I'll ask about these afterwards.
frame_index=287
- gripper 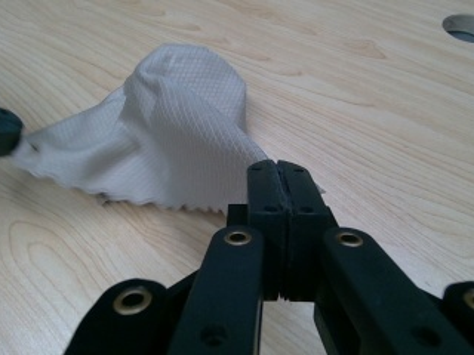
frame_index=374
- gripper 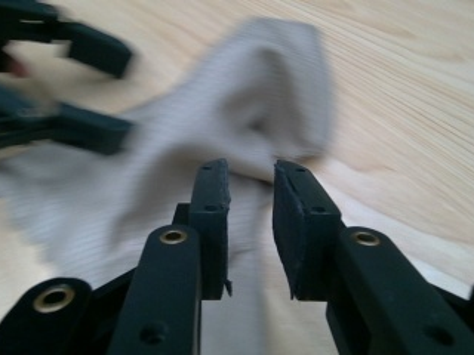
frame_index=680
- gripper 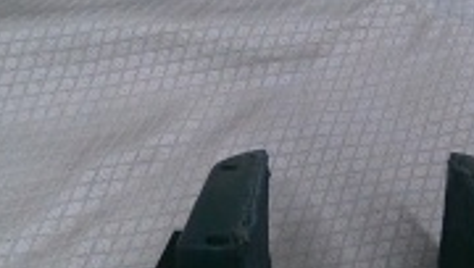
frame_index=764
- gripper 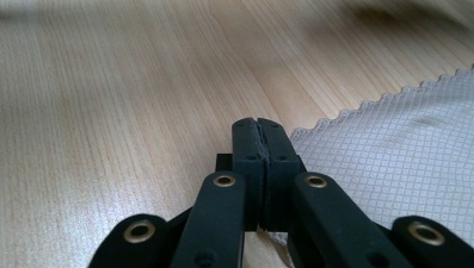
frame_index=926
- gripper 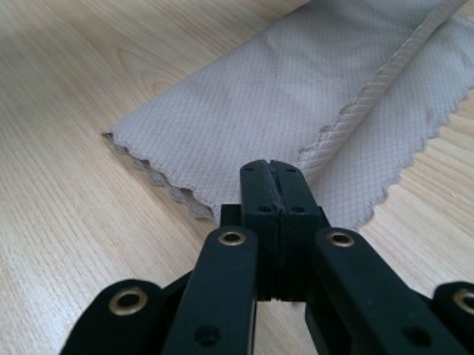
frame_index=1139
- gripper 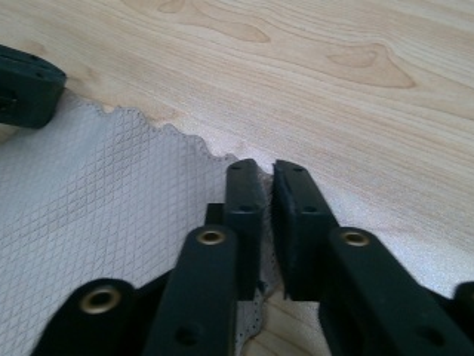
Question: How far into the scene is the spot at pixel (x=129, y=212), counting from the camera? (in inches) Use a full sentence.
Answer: The spot at pixel (x=129, y=212) lies at roughly 4.0 inches from the camera.

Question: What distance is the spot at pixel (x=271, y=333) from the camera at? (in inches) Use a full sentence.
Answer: The spot at pixel (x=271, y=333) is at a depth of 3.7 inches.

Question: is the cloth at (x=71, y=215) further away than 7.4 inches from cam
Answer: no

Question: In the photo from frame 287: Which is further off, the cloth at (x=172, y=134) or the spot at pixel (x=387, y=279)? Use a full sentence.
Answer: Between the spot at pixel (x=387, y=279) and the cloth at (x=172, y=134), the one that lies farther from the camera is the cloth at (x=172, y=134).

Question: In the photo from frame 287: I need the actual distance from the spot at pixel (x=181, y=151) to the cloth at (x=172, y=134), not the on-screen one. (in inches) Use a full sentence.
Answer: A straight line from the spot at pixel (x=181, y=151) to the cloth at (x=172, y=134) would be 0.4 inches long.

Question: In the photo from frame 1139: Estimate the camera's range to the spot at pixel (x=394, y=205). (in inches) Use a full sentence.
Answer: The distance from the camera to the spot at pixel (x=394, y=205) comes out to 4.3 inches.

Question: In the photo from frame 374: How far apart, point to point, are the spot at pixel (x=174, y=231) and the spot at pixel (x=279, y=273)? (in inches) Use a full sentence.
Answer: In the real scene, the spot at pixel (x=174, y=231) and the spot at pixel (x=279, y=273) are separated by 3.3 inches, point to point.

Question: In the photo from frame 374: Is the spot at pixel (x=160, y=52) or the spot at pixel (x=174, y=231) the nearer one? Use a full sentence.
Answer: Between the spot at pixel (x=174, y=231) and the spot at pixel (x=160, y=52), the nearer to the camera turns out to be the spot at pixel (x=174, y=231).

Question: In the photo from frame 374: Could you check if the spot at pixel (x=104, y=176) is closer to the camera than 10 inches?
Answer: yes

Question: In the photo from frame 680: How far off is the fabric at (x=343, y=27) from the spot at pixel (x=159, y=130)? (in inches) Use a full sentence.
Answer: The spot at pixel (x=159, y=130) and the fabric at (x=343, y=27) are 2.0 inches apart.

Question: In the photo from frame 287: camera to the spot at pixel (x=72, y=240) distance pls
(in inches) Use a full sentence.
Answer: The estimated depth of the spot at pixel (x=72, y=240) from the camera is 7.6 inches.

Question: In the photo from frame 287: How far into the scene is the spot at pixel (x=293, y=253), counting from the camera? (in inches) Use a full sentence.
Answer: The spot at pixel (x=293, y=253) has a depth from the camera of 3.2 inches.

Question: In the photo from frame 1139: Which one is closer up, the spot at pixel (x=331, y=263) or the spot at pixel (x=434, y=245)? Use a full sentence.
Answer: Weighing the spot at pixel (x=331, y=263) against the spot at pixel (x=434, y=245) for camera distance, the nearer is the spot at pixel (x=331, y=263).

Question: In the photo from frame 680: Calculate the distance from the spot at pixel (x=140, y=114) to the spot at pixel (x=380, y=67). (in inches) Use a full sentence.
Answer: Between the spot at pixel (x=140, y=114) and the spot at pixel (x=380, y=67), the distance is 2.2 inches.

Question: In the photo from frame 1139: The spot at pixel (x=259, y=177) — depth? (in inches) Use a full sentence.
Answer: From the lens, the spot at pixel (x=259, y=177) is about 3.9 inches away.

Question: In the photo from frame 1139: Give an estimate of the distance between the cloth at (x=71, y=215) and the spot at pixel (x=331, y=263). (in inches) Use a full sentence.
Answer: As the crow flies, the cloth at (x=71, y=215) to the spot at pixel (x=331, y=263) is 3.2 inches.

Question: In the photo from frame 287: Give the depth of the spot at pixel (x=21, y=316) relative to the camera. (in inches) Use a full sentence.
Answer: Measured from the camera, the spot at pixel (x=21, y=316) is 6.7 inches away.

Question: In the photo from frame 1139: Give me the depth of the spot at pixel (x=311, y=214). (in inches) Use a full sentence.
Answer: The camera sees the spot at pixel (x=311, y=214) at a depth of 2.9 inches.

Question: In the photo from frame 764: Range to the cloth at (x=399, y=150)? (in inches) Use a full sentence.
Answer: From the lens, the cloth at (x=399, y=150) is about 4.9 inches away.

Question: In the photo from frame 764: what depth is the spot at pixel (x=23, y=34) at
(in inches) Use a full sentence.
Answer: Along the camera's viewing axis, the spot at pixel (x=23, y=34) is 5.3 inches out.

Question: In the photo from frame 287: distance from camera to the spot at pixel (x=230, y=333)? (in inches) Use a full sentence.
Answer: The image puts the spot at pixel (x=230, y=333) at a depth of 1.9 inches.

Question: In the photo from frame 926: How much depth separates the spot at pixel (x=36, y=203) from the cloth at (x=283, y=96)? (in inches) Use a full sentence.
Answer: Along the depth axis, the cloth at (x=283, y=96) lies beyond the spot at pixel (x=36, y=203) by 1.4 inches.

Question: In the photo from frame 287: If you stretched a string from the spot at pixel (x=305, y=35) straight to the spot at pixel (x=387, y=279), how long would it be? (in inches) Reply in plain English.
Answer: Straight-line distance, the spot at pixel (x=305, y=35) to the spot at pixel (x=387, y=279): 11.2 inches.

